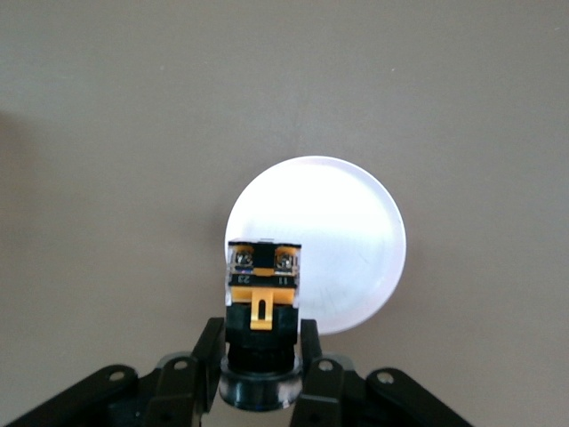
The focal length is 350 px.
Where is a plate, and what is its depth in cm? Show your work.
Pixel: (318, 202)
Edges: (257, 177), (390, 293)
Span in pixels = sqrt((390 - 257)**2 + (293 - 177)**2) = 176 px
Actual span ~ 18.1 cm
Depth = focal length * actual span / span in pixels = 350 * 18.1 / 176 = 36.0 cm
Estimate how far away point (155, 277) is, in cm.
38.6
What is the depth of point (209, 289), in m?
0.383
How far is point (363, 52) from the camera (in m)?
0.346
